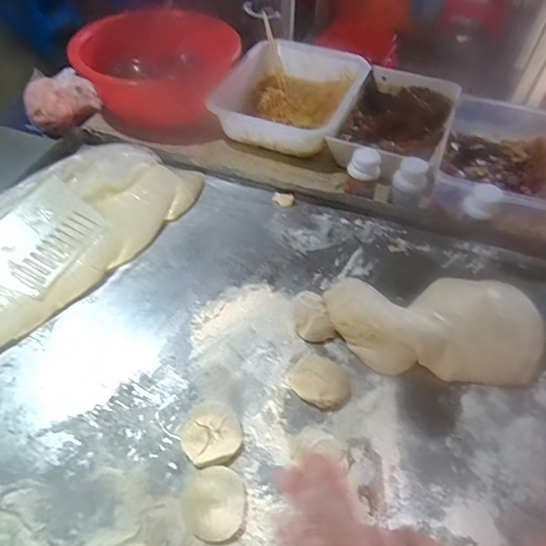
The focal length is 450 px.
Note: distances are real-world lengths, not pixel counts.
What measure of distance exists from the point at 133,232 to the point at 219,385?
0.899 ft

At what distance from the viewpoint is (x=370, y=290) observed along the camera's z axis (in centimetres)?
59.3

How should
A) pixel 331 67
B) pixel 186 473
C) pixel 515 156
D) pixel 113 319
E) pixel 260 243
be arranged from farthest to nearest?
pixel 331 67 → pixel 515 156 → pixel 260 243 → pixel 113 319 → pixel 186 473

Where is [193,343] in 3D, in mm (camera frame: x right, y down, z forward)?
(-101, 89, 573)

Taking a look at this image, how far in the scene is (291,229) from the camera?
68.8 centimetres

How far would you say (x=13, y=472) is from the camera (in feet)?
1.564

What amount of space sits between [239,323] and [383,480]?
0.816ft

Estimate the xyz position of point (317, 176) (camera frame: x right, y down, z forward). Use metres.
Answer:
(0.080, -0.173, 0.805)

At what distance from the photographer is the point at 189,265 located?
0.652m

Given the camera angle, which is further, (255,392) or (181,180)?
(181,180)

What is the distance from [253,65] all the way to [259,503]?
2.690 feet

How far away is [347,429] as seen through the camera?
50.7 centimetres

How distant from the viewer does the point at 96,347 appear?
1.872 feet

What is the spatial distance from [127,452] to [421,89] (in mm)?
838

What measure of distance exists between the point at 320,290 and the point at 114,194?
1.108ft

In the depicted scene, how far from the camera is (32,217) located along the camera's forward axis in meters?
0.623

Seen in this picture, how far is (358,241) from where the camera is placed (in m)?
0.678

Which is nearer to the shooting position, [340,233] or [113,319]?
[113,319]

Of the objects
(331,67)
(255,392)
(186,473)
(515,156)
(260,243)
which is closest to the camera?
(186,473)

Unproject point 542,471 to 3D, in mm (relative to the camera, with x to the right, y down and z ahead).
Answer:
(289, 214, 484)

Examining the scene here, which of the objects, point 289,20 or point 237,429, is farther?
point 289,20

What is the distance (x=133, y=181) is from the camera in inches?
27.28

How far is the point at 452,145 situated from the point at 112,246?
64.5 centimetres
